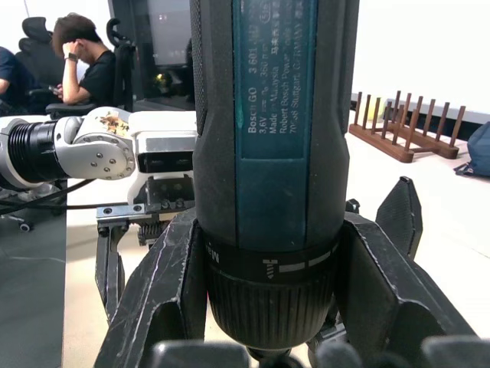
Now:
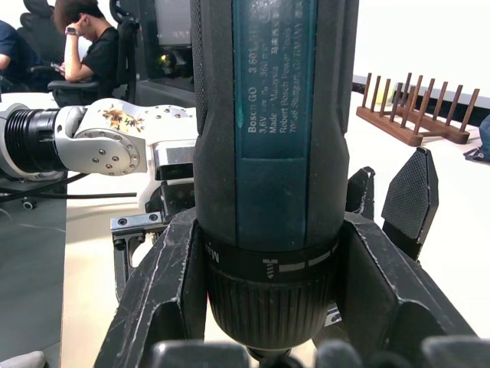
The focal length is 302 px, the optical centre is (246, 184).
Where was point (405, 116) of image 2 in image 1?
[396, 132]
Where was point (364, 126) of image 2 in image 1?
[357, 144]
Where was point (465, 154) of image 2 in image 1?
[455, 169]
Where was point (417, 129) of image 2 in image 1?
[408, 145]
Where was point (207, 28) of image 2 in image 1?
on the gripper
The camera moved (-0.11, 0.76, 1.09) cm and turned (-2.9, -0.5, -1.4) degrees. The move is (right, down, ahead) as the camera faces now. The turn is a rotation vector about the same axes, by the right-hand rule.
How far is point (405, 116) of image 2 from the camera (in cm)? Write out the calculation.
Match in image 1: (396, 132)
Lens distortion: small
Corrected for the turn = (396, 132) rotated by (2.9, 0.5, 1.4) degrees = (402, 120)
Disparity in y = 120 − 116 = 4 px, too small to triangulate
Estimated depth ≈ 57.9 cm
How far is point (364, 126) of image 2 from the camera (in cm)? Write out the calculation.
Match in image 1: (357, 144)
Lens distortion: small
Corrected for the turn = (357, 144) rotated by (2.9, 0.5, 1.4) degrees = (362, 131)
Disparity in y = 131 − 126 = 5 px, too small to triangulate
Estimated depth ≈ 63.3 cm
